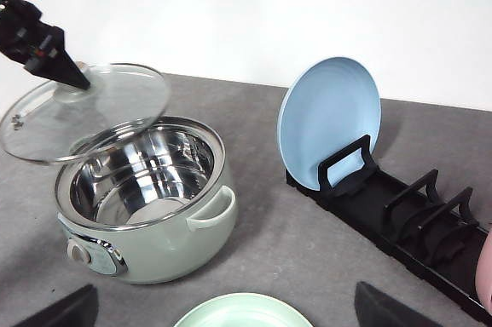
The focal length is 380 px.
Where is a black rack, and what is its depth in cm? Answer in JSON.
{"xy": [437, 242], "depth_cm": 50.7}
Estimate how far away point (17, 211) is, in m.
0.714
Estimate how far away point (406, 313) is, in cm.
10.2
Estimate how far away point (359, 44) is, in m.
0.758
